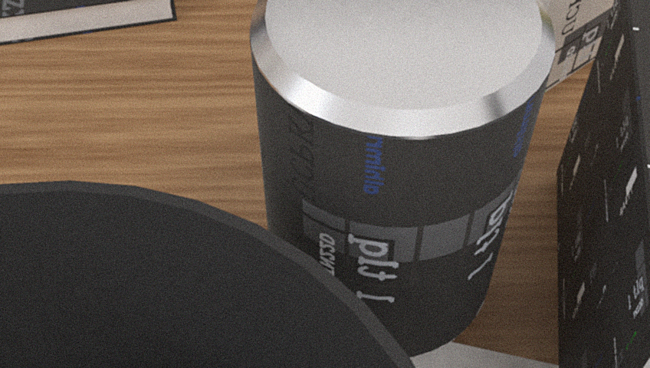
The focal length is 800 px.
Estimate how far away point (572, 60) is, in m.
0.33
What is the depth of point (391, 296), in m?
0.22
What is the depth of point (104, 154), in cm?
31.3
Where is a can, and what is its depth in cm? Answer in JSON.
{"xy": [399, 144], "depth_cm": 17.3}
